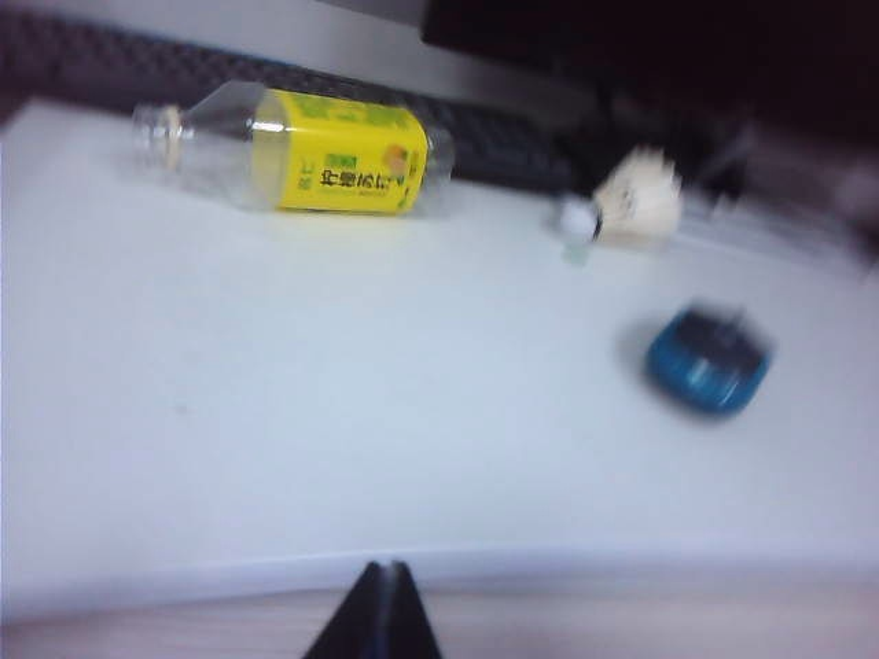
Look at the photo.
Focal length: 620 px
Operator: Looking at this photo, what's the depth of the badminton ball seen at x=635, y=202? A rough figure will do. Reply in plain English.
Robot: In camera coordinates, the badminton ball seen at x=635, y=202 has a depth of 45 centimeters.
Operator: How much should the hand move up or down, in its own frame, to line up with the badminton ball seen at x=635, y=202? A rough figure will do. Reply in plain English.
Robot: The up/down move of the end effector in its own frame that lines it up with the badminton ball seen at x=635, y=202 is 6 centimeters down.
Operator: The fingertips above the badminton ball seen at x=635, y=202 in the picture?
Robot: No.
